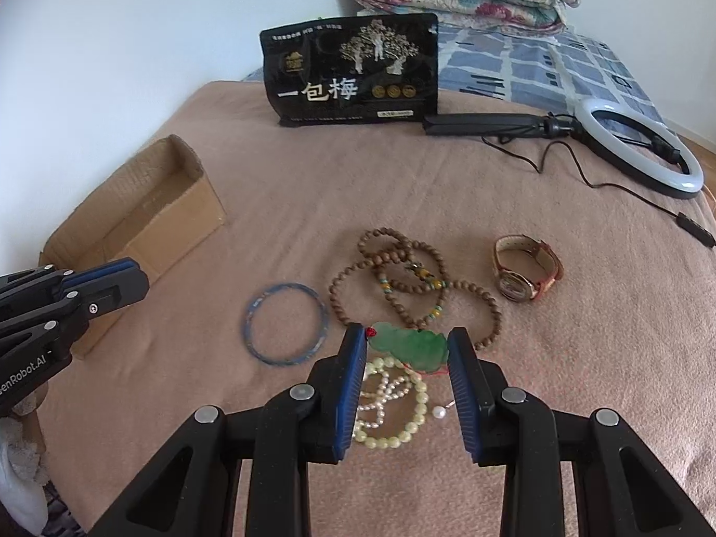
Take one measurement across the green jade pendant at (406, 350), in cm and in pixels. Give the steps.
True size ≈ 1.4 cm
Opposite edges: (404, 364), (411, 329)
Size in the image = √((411 - 404)² + (364 - 329)²) = 36 px
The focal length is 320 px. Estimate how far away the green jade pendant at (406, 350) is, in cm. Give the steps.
Depth = focal length · true size / size in the image = 320 · 1.4 / 36 = 12.4 cm
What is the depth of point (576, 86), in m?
0.57
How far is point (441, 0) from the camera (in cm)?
78.5
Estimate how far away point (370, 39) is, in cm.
33.0
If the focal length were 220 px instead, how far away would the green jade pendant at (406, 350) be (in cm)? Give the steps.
Depth = focal length · true size / size in the image = 220 · 1.4 / 36 = 8.6 cm
